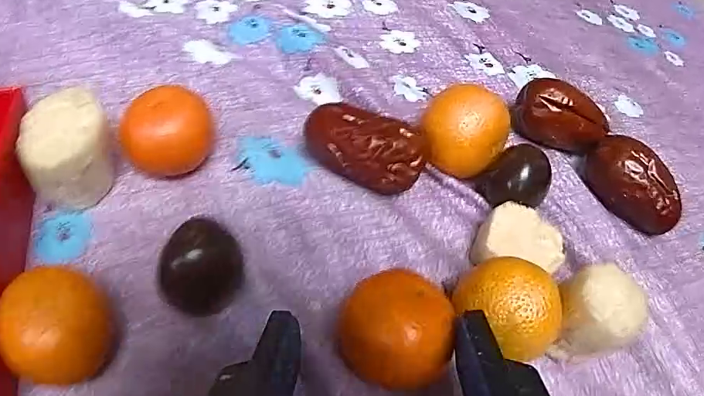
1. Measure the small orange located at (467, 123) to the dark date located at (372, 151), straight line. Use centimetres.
approximately 3.5 cm
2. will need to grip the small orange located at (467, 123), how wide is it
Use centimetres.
approximately 3.1 cm
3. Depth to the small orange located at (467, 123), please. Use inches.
approximately 6.5 in
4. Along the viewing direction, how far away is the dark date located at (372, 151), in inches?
approximately 6.3 in
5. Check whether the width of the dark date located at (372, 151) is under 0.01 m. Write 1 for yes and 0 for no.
0
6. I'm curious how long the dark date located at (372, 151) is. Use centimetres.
approximately 4.4 cm
